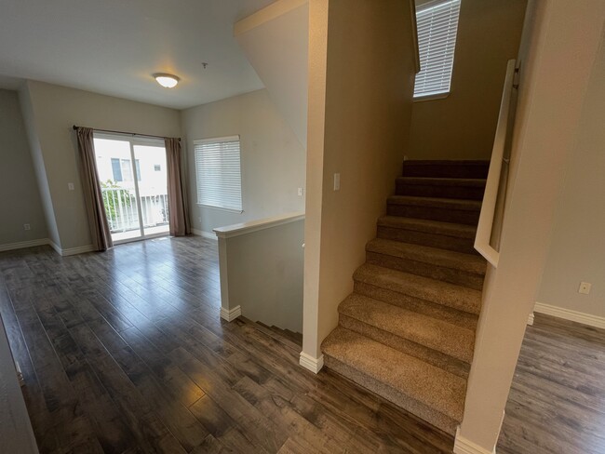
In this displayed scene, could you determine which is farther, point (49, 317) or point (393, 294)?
point (49, 317)

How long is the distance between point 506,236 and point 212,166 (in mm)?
5087

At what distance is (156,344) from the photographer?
2059 mm

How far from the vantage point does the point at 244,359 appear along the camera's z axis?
190cm

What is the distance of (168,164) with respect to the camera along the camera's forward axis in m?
5.38

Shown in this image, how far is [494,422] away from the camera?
1.20m

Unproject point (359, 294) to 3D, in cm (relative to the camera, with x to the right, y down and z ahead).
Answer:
(49, 58, 212)

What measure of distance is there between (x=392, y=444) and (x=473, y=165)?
105 inches

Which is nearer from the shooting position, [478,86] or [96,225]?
[478,86]

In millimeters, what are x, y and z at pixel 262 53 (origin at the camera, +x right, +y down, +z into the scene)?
(-381, -1633, 2332)

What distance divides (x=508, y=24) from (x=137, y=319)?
5244 millimetres

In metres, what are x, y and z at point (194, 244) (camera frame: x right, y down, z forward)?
(-2.22, 0.35, 5.11)

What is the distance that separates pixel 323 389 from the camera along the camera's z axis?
165 cm

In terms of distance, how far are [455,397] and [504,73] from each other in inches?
144

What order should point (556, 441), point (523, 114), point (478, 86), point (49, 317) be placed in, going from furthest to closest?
point (478, 86) > point (49, 317) > point (556, 441) > point (523, 114)

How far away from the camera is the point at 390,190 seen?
8.91 feet

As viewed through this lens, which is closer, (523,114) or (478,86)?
(523,114)

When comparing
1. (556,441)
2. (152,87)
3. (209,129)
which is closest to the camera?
(556,441)

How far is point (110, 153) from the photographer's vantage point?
466 cm

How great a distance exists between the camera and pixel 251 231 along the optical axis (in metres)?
2.53

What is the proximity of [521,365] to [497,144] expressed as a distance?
171 cm

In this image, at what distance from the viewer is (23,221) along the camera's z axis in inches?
175

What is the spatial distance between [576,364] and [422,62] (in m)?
3.77
